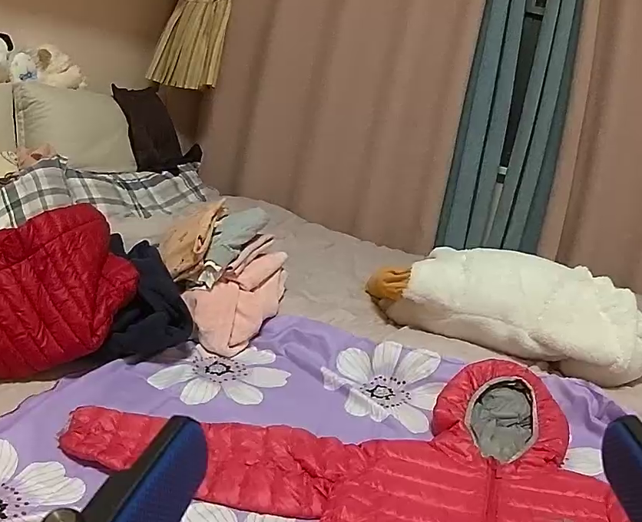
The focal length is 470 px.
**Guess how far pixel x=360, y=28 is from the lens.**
1.463 meters.

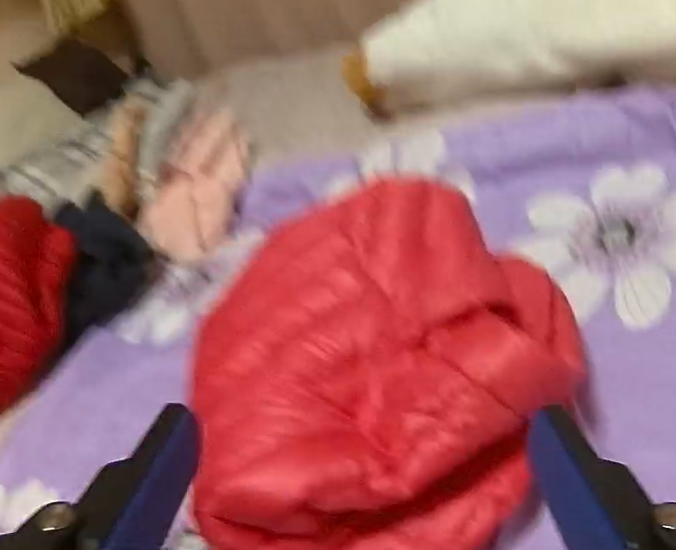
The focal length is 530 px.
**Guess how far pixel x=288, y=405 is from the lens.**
0.207 meters.

